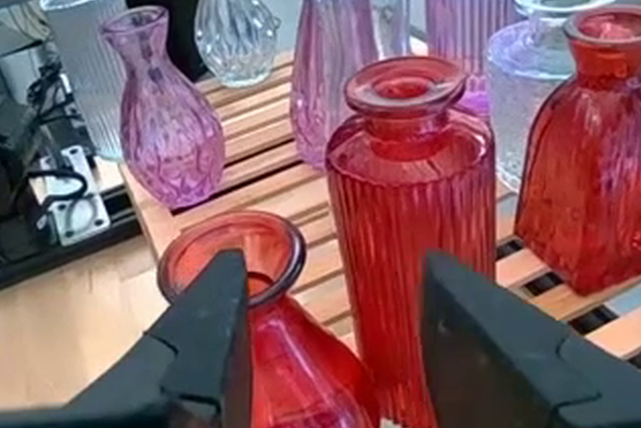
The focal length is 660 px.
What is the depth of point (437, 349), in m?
0.094
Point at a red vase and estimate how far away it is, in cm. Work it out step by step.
Pixel: (597, 222)
Edge pixels: (594, 291), (609, 6)
Size in pixels = √((609 − 594)² + (291 − 6)²) = 285 px
True size ≈ 11.9 cm
Distance = focal length × true size ÷ size in pixels = 660 × 11.9 ÷ 285 = 27.6 cm
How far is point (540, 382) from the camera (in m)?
0.064
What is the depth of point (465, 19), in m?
0.380
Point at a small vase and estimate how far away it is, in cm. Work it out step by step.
Pixel: (173, 140)
Edge pixels: (113, 18), (201, 199)
Size in pixels = √((201 − 113)² + (199 − 18)²) = 201 px
True size ≈ 11.2 cm
Distance = focal length × true size ÷ size in pixels = 660 × 11.2 ÷ 201 = 36.8 cm
